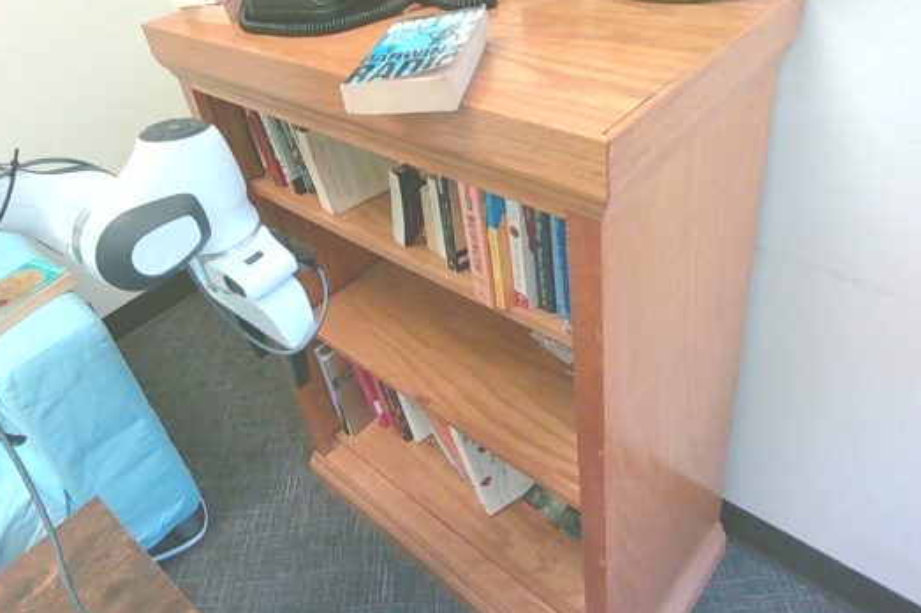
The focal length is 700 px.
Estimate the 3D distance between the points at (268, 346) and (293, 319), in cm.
18.7
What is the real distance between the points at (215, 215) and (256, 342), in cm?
24.6
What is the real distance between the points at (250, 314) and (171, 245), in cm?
16.0
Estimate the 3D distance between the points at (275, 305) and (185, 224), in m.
0.13
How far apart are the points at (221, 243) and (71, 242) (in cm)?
13.7
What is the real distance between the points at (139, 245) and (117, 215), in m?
0.03
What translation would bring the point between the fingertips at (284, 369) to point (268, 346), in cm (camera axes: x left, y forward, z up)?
2.6, 2.4, 2.4
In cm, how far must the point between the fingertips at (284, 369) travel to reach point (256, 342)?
5.0
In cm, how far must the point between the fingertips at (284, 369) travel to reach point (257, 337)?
5.3
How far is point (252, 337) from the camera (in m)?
0.88
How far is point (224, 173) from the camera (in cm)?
69.4
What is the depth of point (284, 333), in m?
0.73
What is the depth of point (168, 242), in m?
0.65
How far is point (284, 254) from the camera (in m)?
0.73
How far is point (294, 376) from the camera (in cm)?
81.9
